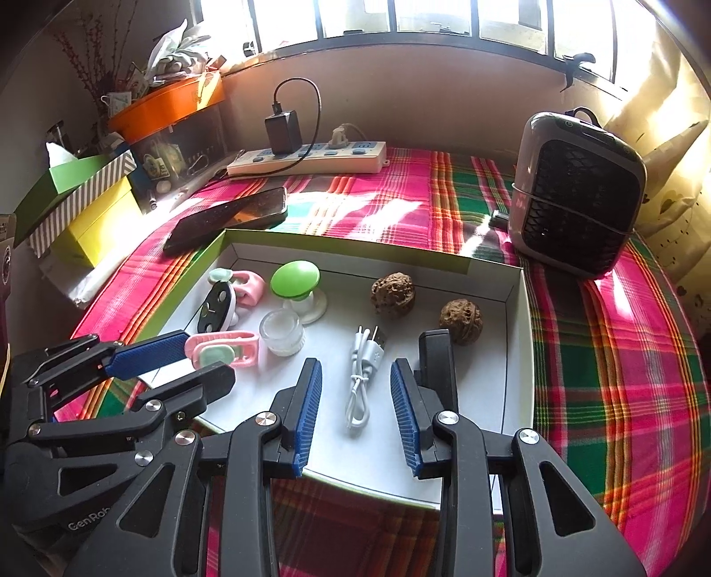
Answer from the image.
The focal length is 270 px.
Comparing pixel (561, 382) with pixel (477, 254), the nearer to the camera is pixel (561, 382).
The actual distance between pixel (561, 382) and pixel (352, 428) is close to 14 cm.
Between pixel (557, 162) and pixel (421, 487), the greater distance from the camera belongs to pixel (557, 162).
Measured point to point, pixel (516, 479) and pixel (373, 78) are 54 cm apart.
The distance from the camera to pixel (352, 428) is 14 cm.
The estimated depth of pixel (516, 479) from the camera is 5 cm.
